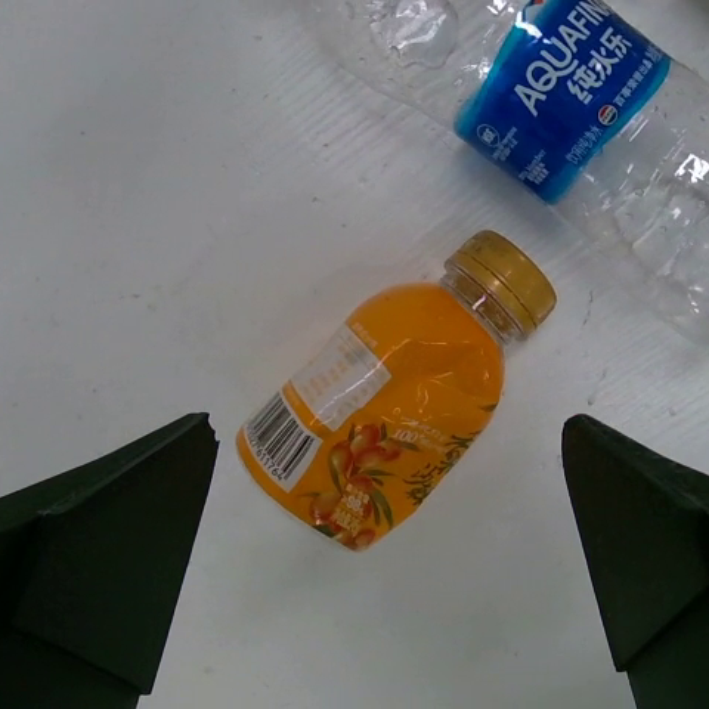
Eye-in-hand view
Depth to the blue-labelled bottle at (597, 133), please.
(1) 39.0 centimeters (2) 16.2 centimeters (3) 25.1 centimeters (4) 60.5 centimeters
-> 2
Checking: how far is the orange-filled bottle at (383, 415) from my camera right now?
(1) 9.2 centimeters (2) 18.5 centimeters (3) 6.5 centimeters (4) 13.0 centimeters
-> 2
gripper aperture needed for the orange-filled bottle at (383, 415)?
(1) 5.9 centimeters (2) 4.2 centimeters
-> 1
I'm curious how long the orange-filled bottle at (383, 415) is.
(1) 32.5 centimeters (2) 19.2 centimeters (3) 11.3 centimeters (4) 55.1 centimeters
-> 3
